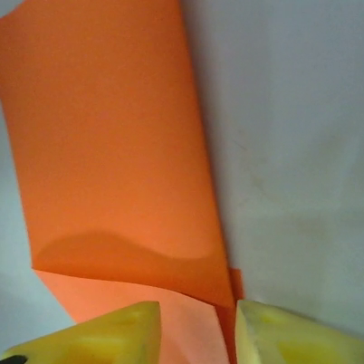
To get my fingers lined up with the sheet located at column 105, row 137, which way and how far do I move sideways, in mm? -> From here, 32 millimetres left.
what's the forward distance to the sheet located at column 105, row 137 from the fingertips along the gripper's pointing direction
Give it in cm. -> It's 5 centimetres.
